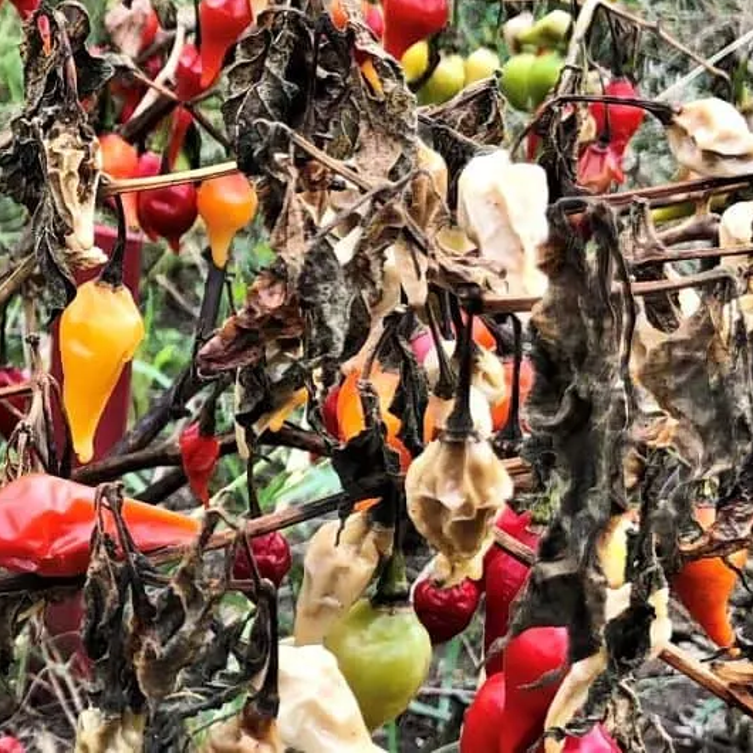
Camera distance of the glossy red fruit at (503, 581)?
A) 81.8cm
B) 38.5cm
B
Who's closer to the camera, the shriveled pepper at (95, 348) or point (469, 473)?
A) point (469, 473)
B) the shriveled pepper at (95, 348)
A
Please give distance of the glossy red fruit at (503, 581) from the green pepper at (382, 648).
A) 5.1cm
B) 3.1cm
B
How far back from the lens is the red pepper at (64, 524)?
A) 36.9cm
B) 56.6cm
C) 15.6cm
D) 24.0cm
A
